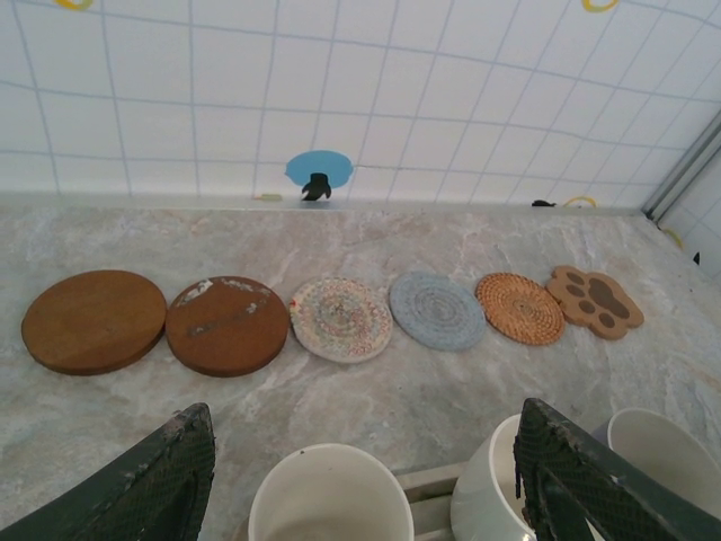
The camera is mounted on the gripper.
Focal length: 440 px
> Say someone nudges the reddish-brown coaster @ [98, 320] straight away from the middle of the picture. Would it slide right or left?
(A) right (B) left
B
> Of right or left, which half of the picture contains the reddish-brown coaster @ [98, 320]?
(A) right (B) left
B
